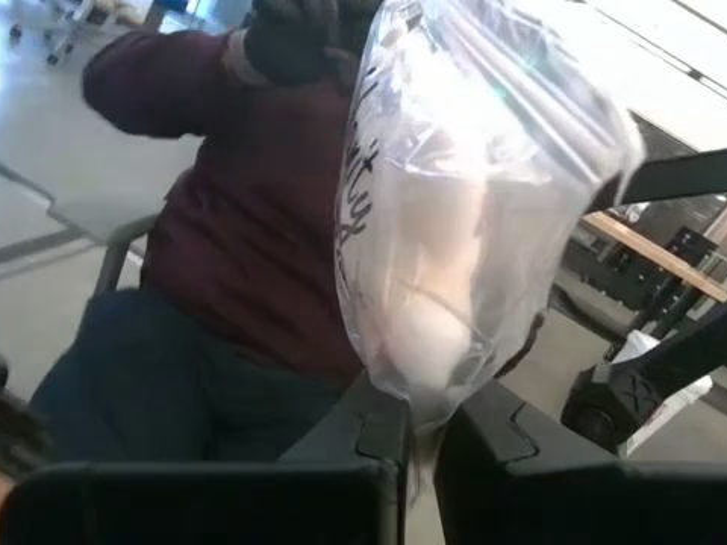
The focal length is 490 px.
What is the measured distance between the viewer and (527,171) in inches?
2.95

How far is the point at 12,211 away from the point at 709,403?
4.330 m

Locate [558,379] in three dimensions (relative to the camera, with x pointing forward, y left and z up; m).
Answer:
(3.118, -1.256, -0.689)

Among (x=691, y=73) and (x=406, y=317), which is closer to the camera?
(x=406, y=317)

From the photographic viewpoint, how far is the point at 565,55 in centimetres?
7.8

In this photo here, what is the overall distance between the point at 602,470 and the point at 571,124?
5.6cm

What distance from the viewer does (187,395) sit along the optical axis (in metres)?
0.664

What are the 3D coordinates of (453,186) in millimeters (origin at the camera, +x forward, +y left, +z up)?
(76, -14, 13)

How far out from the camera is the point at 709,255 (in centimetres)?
323.3

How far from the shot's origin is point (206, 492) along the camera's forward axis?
0.034 m

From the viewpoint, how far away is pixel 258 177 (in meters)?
0.660

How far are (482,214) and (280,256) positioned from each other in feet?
2.018

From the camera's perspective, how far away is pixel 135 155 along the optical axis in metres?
2.805

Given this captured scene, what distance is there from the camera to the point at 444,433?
0.079 metres

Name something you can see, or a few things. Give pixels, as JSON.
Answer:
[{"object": "clear plastic bag", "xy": [471, 227]}]

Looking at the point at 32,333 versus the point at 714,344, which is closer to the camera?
the point at 714,344

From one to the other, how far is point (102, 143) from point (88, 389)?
252.0cm

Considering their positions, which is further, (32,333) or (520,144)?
(32,333)
